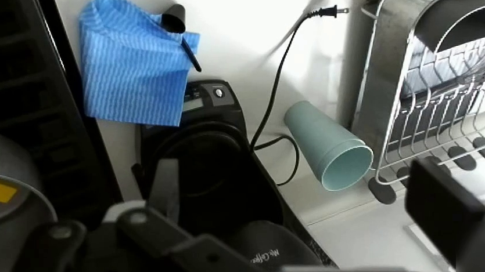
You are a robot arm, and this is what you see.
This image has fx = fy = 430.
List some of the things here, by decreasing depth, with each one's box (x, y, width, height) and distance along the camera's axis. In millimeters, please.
- light blue cup: [284, 101, 89, 90], 664 mm
- black coffee maker: [133, 80, 201, 191], 658 mm

